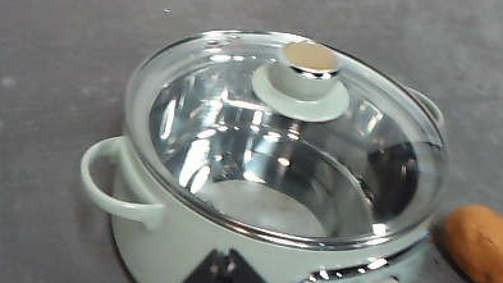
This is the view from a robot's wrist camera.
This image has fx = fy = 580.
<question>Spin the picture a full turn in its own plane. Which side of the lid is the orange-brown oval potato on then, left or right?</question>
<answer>right</answer>
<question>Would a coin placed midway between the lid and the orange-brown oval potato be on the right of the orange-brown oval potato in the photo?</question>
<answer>no</answer>
